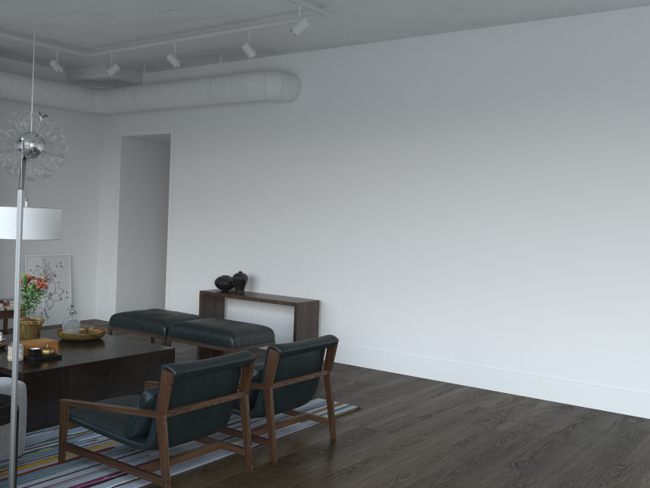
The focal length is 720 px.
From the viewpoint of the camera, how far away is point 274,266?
784 centimetres

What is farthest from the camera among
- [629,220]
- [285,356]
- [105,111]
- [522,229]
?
[105,111]

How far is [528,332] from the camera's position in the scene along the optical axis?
20.4 ft

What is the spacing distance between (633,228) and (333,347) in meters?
2.68

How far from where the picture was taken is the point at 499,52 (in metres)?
6.34

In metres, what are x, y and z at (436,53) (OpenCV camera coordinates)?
(1.04, -1.78, 6.69)

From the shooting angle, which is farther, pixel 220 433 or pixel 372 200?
pixel 372 200

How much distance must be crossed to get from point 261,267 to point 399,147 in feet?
6.92

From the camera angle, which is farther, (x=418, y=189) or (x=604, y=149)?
(x=418, y=189)

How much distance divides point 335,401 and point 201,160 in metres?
3.85

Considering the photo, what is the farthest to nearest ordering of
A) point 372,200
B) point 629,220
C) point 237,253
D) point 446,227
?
point 237,253 → point 372,200 → point 446,227 → point 629,220

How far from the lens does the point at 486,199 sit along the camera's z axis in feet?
21.1

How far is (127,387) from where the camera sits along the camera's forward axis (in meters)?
5.29

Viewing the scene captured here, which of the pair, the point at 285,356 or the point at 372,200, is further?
the point at 372,200

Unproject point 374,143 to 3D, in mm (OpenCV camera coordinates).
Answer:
(492, -990, 7090)

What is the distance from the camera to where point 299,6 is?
561cm

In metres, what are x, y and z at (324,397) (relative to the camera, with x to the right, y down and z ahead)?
(0.00, 1.25, 5.91)

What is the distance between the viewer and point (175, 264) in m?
8.74

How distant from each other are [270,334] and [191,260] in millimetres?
2358

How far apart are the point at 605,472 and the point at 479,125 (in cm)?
321

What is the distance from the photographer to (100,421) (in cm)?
402

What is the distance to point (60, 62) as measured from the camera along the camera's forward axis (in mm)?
8512

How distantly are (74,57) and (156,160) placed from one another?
1993 mm
